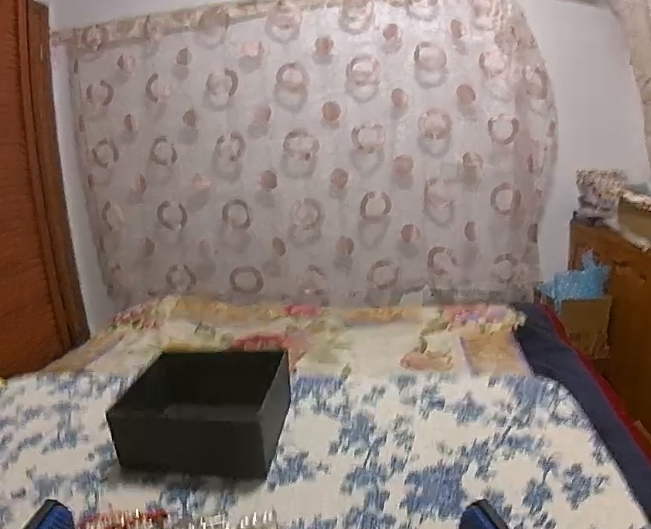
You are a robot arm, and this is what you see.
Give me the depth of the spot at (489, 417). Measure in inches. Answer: I'd estimate 16.2 in.
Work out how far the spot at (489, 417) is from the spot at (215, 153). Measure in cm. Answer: roughly 202.3 cm
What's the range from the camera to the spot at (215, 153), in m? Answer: It's about 2.199 m away.
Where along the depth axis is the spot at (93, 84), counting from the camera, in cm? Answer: Depth: 213.6 cm.
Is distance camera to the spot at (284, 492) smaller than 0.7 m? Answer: yes
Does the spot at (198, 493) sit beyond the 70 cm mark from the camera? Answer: no
